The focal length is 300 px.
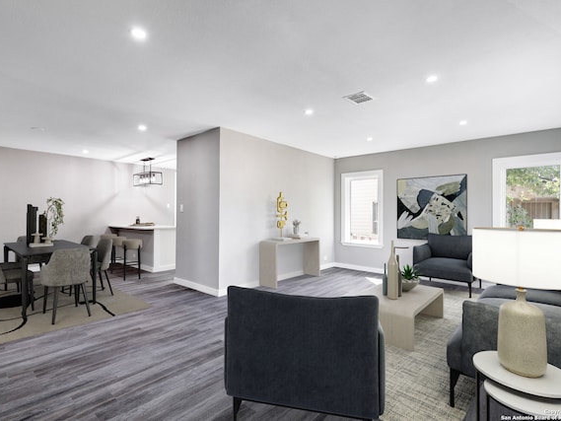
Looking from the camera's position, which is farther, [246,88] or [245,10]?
[246,88]

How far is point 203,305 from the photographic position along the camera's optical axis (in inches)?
163

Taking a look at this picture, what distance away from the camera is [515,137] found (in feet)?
16.9

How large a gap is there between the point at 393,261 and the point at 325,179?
415 centimetres

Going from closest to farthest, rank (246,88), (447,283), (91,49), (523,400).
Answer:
1. (523,400)
2. (91,49)
3. (246,88)
4. (447,283)

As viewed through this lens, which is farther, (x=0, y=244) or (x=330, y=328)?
(x=0, y=244)

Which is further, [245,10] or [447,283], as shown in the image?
[447,283]

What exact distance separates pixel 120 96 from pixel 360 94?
2.73 metres

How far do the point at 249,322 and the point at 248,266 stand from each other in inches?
138

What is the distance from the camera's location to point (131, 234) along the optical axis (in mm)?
6901

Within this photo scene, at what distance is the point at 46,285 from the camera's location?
3.34 meters

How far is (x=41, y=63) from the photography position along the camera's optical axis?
8.69 ft

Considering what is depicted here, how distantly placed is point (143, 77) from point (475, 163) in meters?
5.43

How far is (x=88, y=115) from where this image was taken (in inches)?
159

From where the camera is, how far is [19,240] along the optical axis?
513 cm

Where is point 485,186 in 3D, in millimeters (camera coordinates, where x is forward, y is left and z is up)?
(5363, -3532, 410)

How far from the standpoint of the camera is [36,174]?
20.6 feet

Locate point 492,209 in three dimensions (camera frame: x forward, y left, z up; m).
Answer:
(5.28, -3.59, 0.02)

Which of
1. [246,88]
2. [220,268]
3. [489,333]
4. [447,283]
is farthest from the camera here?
[447,283]

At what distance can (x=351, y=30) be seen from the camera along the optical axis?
2.25 meters

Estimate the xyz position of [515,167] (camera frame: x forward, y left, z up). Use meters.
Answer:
(5.15, -3.87, 0.72)

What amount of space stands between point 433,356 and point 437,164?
4149mm

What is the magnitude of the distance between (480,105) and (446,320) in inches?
104
